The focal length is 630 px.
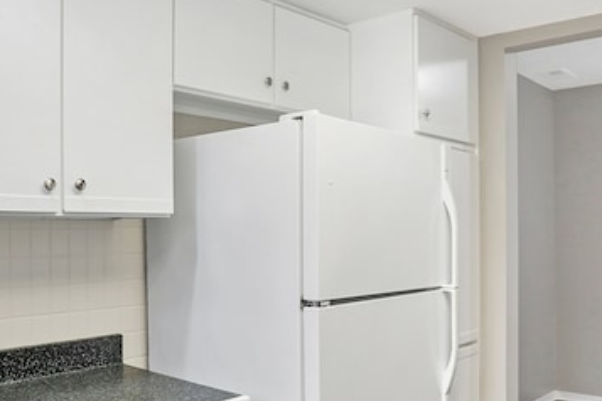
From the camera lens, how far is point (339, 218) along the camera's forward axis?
183cm

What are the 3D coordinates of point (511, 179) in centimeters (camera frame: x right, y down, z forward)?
(95, -9, 281)

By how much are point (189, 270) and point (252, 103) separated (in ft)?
2.02

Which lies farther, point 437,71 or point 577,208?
point 577,208

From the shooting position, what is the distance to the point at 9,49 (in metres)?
1.63

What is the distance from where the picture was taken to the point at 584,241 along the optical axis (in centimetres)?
497

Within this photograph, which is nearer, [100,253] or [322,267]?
[322,267]

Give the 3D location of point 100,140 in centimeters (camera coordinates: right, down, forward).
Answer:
(-56, -17, 180)

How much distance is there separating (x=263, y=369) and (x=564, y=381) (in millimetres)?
4037

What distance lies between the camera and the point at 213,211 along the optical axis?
80.1 inches

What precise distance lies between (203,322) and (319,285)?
488 millimetres

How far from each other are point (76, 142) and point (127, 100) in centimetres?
21

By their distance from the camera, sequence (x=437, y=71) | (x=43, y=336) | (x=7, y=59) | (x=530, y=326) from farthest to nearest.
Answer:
1. (x=530, y=326)
2. (x=437, y=71)
3. (x=43, y=336)
4. (x=7, y=59)

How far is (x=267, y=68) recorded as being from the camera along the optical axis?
7.41ft

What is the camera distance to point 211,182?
205cm

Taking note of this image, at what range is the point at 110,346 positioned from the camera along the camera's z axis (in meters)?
2.15

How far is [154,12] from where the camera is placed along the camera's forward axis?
1.94m

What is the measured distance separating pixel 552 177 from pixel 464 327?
2.91 meters

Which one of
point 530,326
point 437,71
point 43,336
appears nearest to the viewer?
point 43,336

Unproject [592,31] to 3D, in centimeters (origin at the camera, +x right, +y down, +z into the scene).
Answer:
(119, -69, 259)

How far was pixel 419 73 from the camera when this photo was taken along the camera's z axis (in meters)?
2.46

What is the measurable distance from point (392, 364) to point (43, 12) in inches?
56.8
